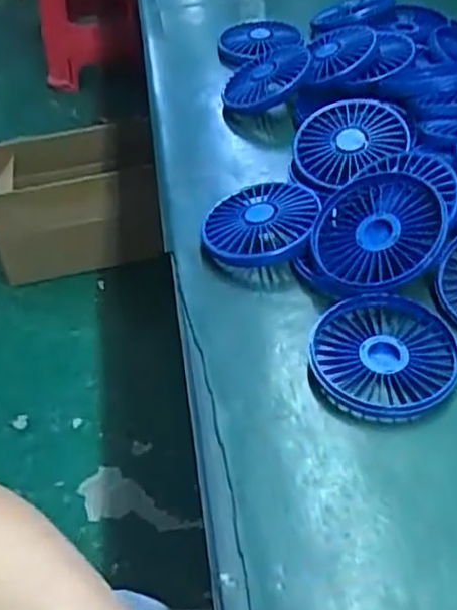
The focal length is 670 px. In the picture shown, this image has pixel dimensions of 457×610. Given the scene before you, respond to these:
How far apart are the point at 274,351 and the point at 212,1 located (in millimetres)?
580

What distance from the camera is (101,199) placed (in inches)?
54.06

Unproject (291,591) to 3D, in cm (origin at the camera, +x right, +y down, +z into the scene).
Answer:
(3.0, 13.5, 31.5)

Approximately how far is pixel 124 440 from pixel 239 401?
2.778 ft

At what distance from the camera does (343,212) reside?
0.458 metres

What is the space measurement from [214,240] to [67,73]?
1470mm

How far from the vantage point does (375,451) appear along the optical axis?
367 mm

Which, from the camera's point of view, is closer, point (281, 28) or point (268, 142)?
point (268, 142)

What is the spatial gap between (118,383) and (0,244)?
43.1cm

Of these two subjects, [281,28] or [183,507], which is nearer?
[281,28]

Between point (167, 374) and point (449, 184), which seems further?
point (167, 374)

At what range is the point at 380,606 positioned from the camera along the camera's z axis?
0.307 meters

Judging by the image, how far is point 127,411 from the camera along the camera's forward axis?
123.5 centimetres

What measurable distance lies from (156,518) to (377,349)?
2.704 feet

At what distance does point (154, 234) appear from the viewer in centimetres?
141.5

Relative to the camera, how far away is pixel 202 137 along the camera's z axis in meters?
0.582

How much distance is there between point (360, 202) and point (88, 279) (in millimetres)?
1093

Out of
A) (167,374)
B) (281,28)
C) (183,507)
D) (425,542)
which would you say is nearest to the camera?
(425,542)

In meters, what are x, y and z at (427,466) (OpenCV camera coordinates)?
(0.106, 0.086, 0.352)

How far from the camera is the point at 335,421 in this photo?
0.386 meters

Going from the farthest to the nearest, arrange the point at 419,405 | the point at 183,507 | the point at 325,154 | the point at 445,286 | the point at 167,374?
1. the point at 167,374
2. the point at 183,507
3. the point at 325,154
4. the point at 445,286
5. the point at 419,405

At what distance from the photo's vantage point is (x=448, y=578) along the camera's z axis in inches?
12.14

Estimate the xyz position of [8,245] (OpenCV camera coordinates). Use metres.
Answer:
(-0.470, -0.126, 1.457)
